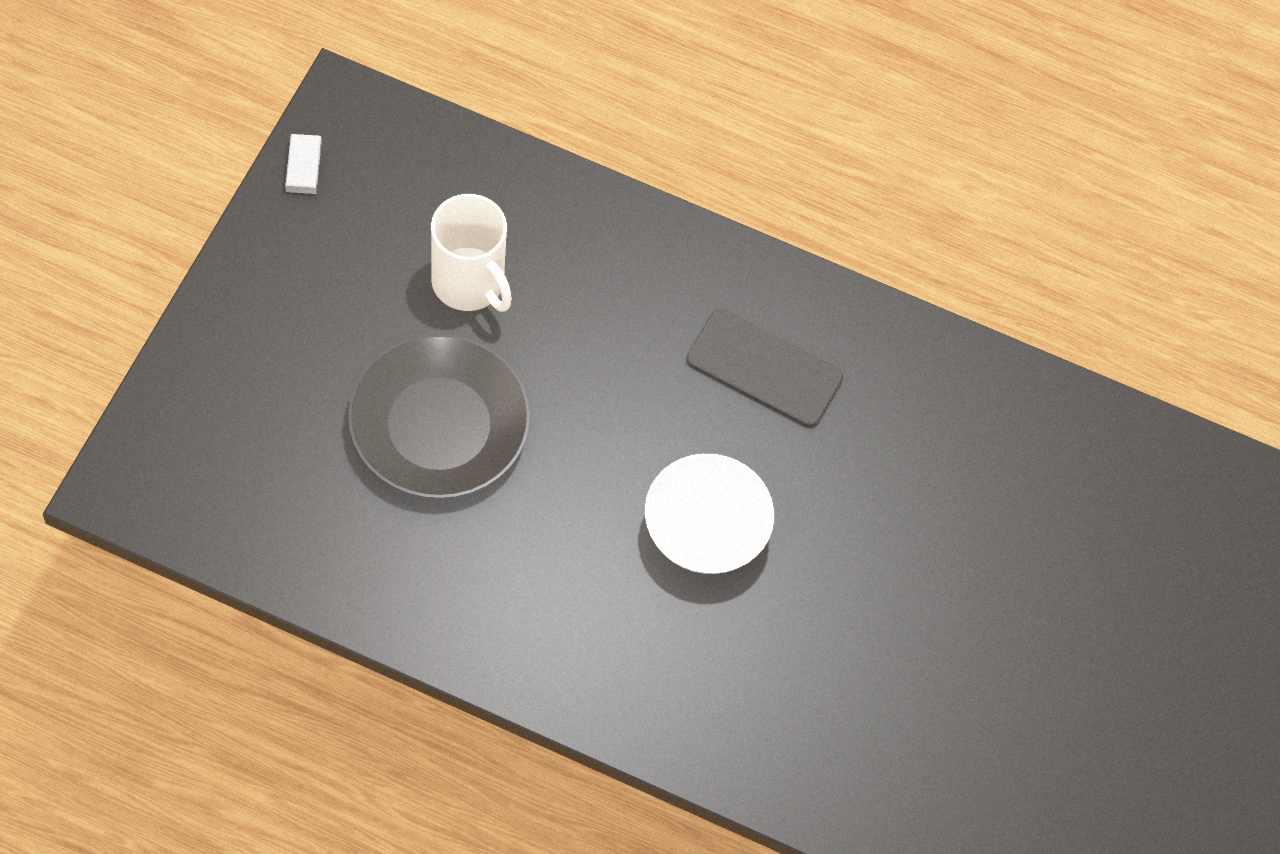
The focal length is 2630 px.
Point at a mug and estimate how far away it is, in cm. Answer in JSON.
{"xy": [469, 254], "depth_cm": 285.0}
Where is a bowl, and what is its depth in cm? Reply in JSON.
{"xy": [709, 513], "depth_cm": 274.0}
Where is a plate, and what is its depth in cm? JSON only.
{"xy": [438, 415], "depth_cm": 276.5}
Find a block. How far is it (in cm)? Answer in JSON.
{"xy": [303, 164], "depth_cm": 286.8}
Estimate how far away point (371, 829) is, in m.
3.311
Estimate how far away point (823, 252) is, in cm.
371.4
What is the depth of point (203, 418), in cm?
274.9
